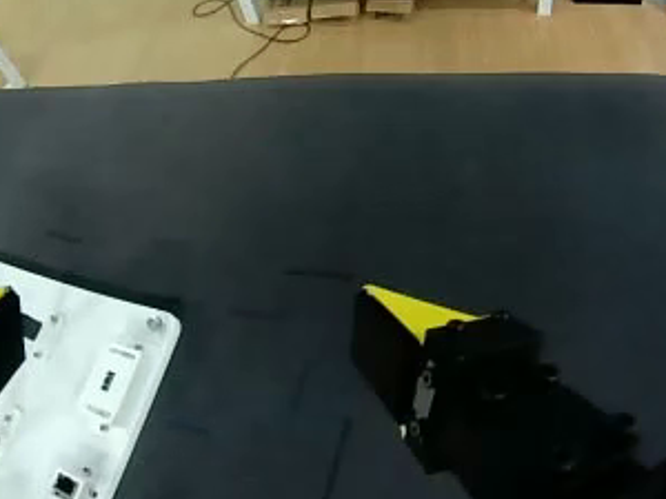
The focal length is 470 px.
From the camera's viewpoint, the farther of pixel (174, 18) and pixel (429, 353) is pixel (174, 18).
Depth comparison of pixel (238, 431) and pixel (587, 23): the farther is pixel (587, 23).
From the viewpoint of this photo, pixel (596, 36) is 124 cm away.
Of the pair pixel (438, 65) and pixel (325, 495), the one farther out is pixel (438, 65).
Pixel (429, 353) lies at a distance from pixel (587, 23) of about 162 cm.
